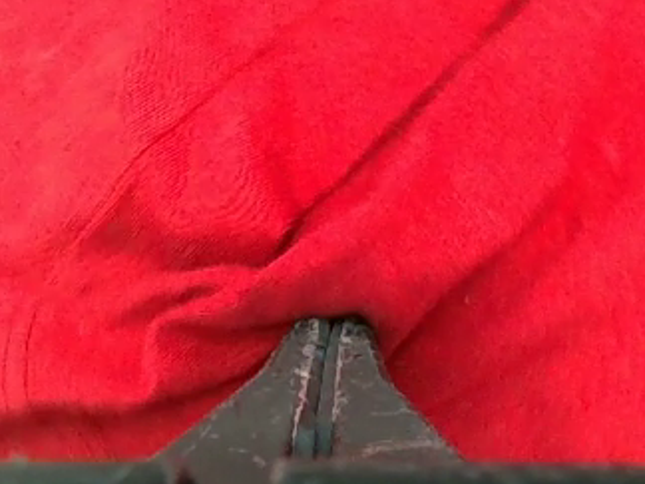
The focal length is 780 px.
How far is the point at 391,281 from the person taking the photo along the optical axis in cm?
13.5

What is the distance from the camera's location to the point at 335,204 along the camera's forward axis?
0.456ft

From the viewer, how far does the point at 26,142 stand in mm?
149

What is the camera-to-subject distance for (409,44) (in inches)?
5.57

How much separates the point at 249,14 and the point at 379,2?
24 millimetres

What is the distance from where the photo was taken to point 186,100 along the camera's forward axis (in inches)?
5.61

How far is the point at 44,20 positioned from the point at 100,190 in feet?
0.131

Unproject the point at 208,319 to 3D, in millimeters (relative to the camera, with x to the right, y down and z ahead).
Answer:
(-20, 13, 137)

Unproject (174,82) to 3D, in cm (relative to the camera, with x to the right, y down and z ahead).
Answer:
(-2.7, -2.9, 14.3)

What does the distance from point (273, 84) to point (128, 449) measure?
0.071 m

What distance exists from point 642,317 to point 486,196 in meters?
0.035

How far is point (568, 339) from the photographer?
0.135 meters

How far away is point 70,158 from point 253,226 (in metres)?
0.037

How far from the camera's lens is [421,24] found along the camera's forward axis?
14.2 centimetres

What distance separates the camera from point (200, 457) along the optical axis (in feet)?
0.268

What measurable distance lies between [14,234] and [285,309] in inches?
2.04

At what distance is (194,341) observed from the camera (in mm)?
139

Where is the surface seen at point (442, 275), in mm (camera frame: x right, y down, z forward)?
(21, 6, 135)
